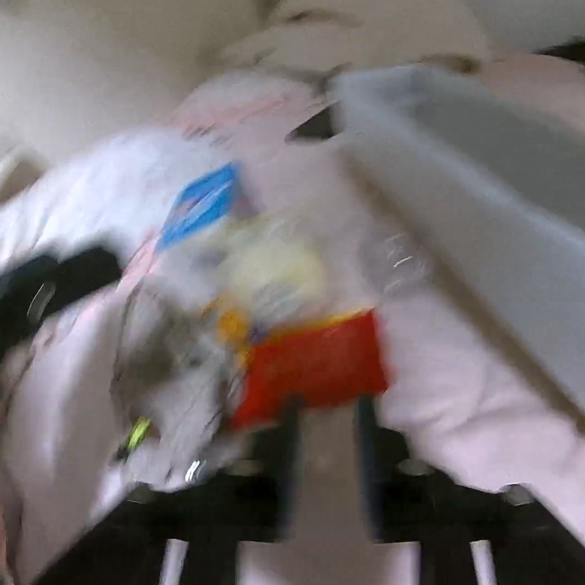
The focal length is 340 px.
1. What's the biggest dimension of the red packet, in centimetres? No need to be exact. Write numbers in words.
eight centimetres
